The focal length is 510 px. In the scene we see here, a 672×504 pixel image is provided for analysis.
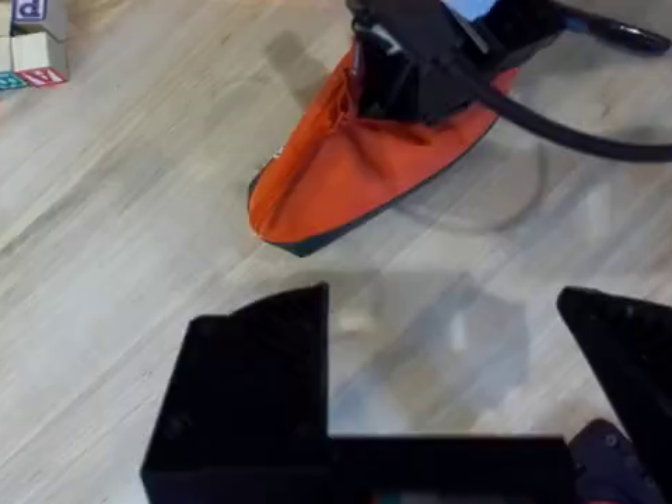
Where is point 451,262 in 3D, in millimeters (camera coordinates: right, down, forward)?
(94, 9, 414)

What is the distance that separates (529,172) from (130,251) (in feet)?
1.101

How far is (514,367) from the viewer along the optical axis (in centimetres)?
40.4

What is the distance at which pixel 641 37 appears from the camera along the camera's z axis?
16.49 inches

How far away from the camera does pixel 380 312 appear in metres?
0.411

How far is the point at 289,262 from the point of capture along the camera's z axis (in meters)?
0.417

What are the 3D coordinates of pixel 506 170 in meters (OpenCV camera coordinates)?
(0.140, -0.067, 0.422)

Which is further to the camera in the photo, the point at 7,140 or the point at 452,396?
the point at 7,140

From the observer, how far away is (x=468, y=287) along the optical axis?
16.22 inches

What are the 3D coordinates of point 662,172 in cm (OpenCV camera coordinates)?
(26.5, -6.4, 41.8)

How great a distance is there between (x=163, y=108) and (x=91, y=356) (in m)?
0.215

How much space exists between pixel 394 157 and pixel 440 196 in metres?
0.081

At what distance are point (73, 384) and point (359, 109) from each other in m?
0.313

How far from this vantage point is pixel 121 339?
0.413 m

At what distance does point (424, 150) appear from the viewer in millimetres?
360

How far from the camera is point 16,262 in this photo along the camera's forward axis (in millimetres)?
423

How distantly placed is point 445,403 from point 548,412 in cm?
8.0

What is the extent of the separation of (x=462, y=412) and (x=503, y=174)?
195 mm

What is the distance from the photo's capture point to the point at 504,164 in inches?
16.63
